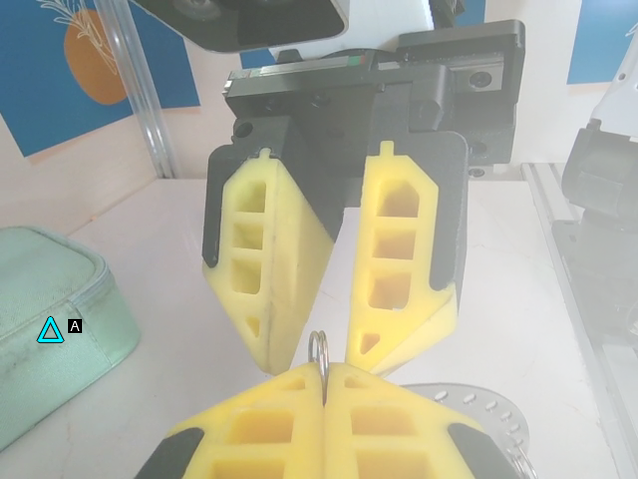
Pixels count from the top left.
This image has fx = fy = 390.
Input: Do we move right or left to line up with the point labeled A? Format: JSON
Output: {"estimate": "left"}
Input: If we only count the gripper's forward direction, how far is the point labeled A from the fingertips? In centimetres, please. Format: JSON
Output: {"estimate_cm": 18.0}
